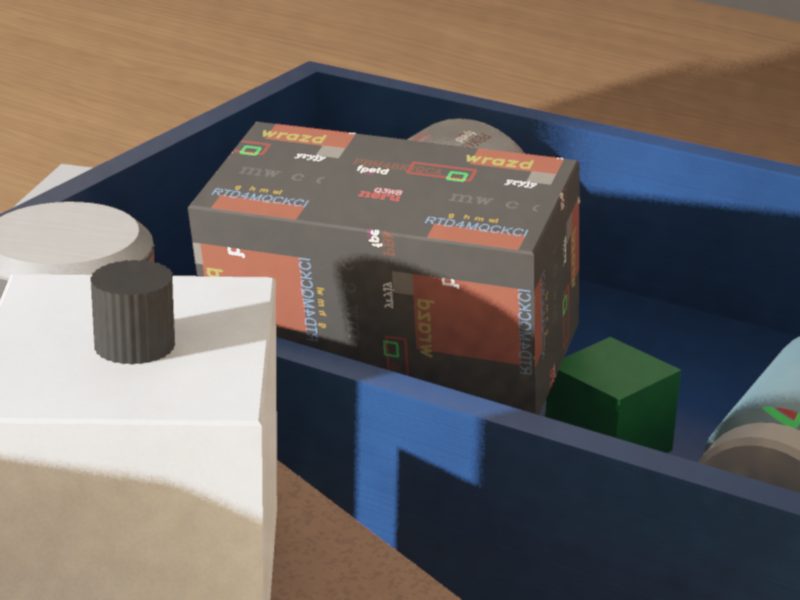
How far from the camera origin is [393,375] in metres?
0.58

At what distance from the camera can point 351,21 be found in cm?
116.7

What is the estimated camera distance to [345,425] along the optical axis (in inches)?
23.12

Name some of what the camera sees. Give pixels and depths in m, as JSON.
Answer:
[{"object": "cube", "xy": [617, 394], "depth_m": 0.647}]

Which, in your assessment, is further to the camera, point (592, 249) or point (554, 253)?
point (592, 249)

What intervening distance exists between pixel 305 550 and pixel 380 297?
6.46 inches

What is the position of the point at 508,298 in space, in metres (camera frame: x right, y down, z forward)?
(0.037, -0.001, 0.610)

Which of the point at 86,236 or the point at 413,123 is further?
the point at 413,123

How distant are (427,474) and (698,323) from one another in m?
0.24

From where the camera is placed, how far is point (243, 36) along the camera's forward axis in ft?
3.72

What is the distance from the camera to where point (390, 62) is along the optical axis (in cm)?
109.5

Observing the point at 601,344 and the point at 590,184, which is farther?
the point at 590,184

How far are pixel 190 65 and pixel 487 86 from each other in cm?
17.9

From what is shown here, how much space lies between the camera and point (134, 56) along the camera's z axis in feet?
3.59

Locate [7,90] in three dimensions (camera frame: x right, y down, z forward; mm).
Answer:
(-226, -120, 1033)

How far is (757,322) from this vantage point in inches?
30.70

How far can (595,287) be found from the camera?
2.660 ft

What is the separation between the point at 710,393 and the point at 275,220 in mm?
207
